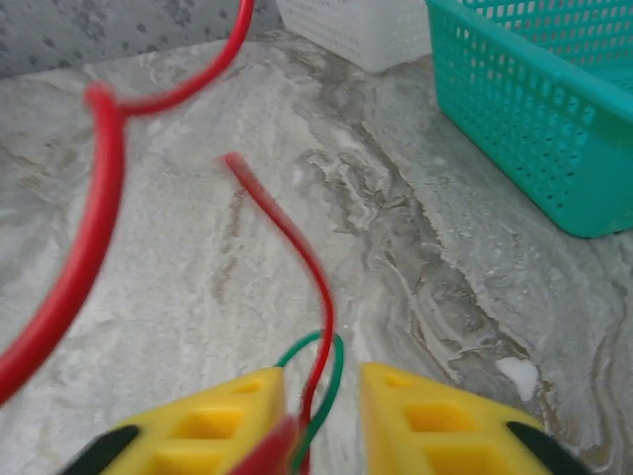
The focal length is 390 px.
Q: With x growing to the right, is centre_x minus the teal basket at pixel (535, 74)'s x less than zero?
A: Yes.
Q: After flipping this image so top swaps with bottom, is the teal basket at pixel (535, 74) on the left or right?
A: Right.
